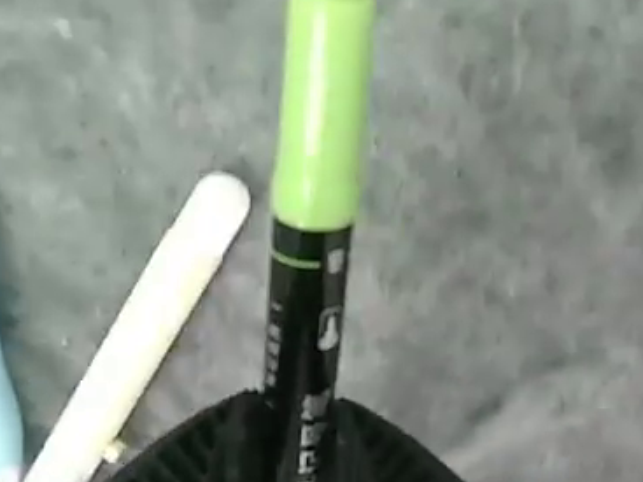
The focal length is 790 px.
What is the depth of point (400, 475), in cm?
11.2
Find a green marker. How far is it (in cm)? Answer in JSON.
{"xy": [321, 104], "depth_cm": 9.9}
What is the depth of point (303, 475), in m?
0.125
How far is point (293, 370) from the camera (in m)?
0.117
